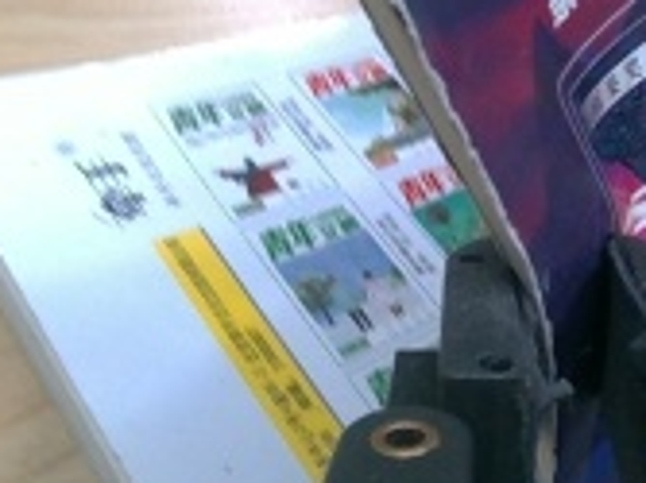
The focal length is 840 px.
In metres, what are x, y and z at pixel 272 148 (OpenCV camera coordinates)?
(-0.010, -0.019, 0.181)

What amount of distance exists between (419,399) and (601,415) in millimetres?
27

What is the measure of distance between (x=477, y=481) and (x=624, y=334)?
0.03 meters

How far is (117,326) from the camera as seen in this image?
14.6cm

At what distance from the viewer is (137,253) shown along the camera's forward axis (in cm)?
15.7

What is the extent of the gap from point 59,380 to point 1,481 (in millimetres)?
19

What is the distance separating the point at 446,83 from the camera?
81 millimetres

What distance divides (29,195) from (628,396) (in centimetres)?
11.5

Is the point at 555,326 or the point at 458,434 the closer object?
the point at 458,434

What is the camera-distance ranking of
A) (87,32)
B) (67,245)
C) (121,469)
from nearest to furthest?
1. (121,469)
2. (67,245)
3. (87,32)

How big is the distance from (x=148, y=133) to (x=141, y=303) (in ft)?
0.14

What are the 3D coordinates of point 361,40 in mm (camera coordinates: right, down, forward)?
(10, -50, 211)

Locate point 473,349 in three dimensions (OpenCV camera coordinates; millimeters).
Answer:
(14, 10, 78)

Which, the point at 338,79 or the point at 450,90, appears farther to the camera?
the point at 338,79

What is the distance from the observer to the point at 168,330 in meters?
0.15

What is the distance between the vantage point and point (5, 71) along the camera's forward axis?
21.5 cm

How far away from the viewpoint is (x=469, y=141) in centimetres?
8.4

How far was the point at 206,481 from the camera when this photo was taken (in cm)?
13.0

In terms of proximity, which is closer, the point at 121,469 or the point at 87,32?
the point at 121,469

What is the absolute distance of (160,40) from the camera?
0.23 metres

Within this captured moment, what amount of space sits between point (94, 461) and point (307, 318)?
0.140 feet

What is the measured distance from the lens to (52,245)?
154 mm

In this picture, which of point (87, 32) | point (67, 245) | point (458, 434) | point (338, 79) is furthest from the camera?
point (87, 32)
